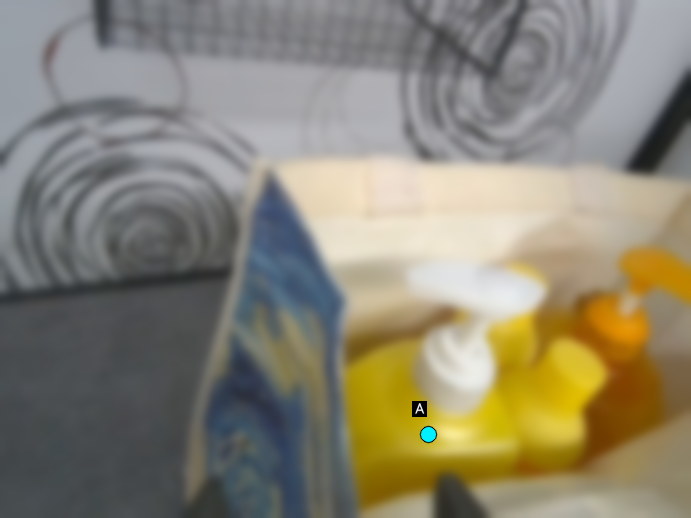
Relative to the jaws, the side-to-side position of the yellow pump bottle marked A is 5 cm to the right.
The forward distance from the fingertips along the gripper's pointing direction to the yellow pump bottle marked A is 8 cm.
